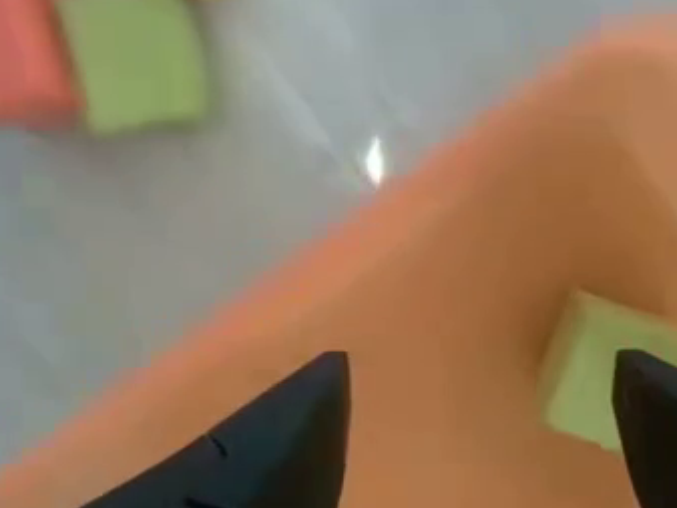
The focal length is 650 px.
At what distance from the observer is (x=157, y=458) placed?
21.4cm

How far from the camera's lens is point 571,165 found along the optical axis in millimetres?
173

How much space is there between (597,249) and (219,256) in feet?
0.36

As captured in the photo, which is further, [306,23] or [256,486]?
[306,23]

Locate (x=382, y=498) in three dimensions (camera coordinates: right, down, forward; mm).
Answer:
(14, 75, 197)

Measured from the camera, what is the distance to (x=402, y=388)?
0.626 ft

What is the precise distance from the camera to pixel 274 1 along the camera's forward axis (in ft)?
0.62

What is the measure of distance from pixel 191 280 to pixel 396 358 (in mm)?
66

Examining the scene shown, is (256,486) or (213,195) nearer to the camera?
(256,486)

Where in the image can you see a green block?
(603, 368)

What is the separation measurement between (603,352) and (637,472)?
6.3 cm

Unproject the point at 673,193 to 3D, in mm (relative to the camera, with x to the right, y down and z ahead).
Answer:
(91, -17, 167)

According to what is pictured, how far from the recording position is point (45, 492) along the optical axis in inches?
8.88

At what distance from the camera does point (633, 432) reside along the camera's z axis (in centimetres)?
9.2

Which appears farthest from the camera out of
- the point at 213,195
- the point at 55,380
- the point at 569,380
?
the point at 55,380

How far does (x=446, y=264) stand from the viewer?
0.602 feet

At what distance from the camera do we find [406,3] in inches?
7.09

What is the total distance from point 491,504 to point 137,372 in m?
0.12
